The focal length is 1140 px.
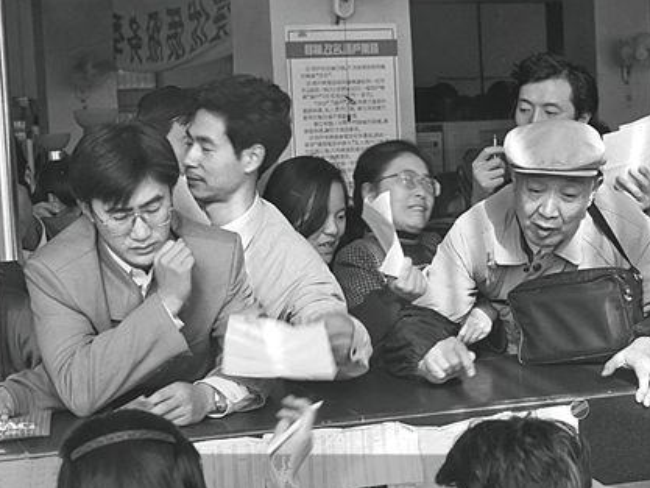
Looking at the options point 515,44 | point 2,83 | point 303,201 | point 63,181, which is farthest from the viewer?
point 515,44

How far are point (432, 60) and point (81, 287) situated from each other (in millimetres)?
11449

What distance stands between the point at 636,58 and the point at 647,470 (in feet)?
18.7

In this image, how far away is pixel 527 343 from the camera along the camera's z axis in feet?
7.14

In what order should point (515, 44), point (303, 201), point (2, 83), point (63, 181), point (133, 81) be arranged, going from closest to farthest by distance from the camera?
1. point (2, 83)
2. point (303, 201)
3. point (63, 181)
4. point (133, 81)
5. point (515, 44)

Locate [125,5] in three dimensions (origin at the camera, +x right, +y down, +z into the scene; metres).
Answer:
(-1.48, -1.76, 8.38)

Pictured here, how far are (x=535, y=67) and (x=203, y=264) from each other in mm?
1205

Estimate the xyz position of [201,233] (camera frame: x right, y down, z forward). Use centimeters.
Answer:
(-23, -2, 209)

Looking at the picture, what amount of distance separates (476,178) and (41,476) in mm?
1420

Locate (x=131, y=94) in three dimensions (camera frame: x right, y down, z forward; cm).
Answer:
(-140, -109, 822)

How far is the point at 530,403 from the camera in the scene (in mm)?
1961

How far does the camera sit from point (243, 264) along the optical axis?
2.14 metres

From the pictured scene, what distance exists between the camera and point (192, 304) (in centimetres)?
203

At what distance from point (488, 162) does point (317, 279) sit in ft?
2.46

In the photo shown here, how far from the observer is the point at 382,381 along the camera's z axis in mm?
2183

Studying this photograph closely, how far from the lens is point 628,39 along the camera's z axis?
24.3ft

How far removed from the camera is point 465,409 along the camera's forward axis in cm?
193

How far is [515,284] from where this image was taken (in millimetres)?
2329

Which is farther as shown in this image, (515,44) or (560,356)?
(515,44)

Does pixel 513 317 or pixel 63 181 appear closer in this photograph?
pixel 513 317

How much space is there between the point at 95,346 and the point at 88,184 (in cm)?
30

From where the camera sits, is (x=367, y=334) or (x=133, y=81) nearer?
(x=367, y=334)

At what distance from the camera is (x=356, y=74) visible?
422cm
